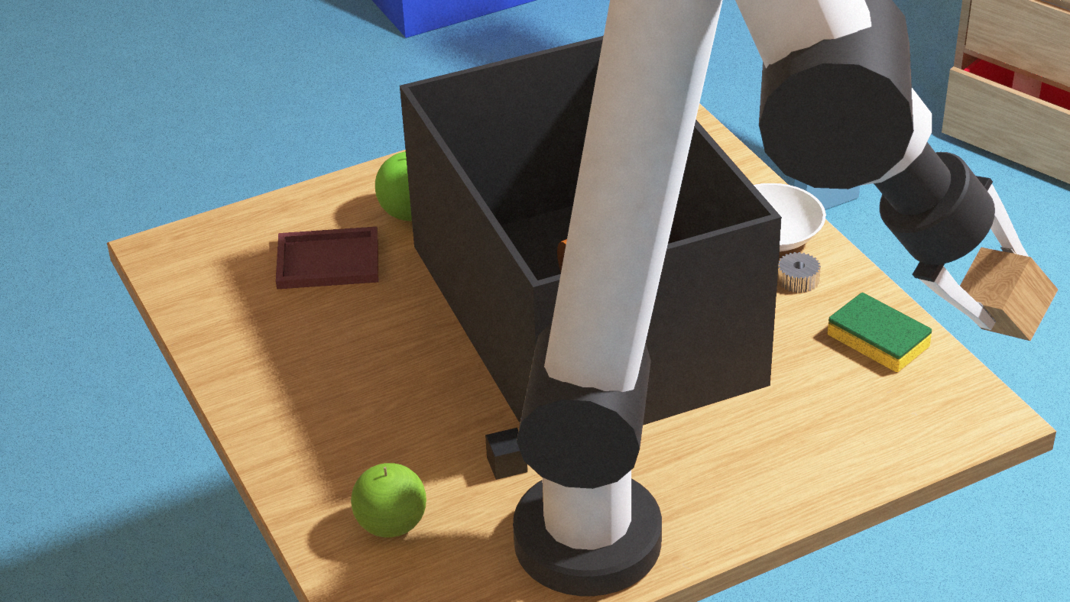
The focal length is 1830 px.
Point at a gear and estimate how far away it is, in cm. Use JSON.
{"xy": [799, 272], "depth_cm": 202.4}
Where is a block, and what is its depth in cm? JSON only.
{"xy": [1010, 291], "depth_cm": 146.1}
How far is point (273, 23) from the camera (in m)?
4.009
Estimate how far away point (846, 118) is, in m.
1.278
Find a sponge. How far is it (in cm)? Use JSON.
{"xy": [879, 331], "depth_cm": 193.5}
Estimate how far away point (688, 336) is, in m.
1.821
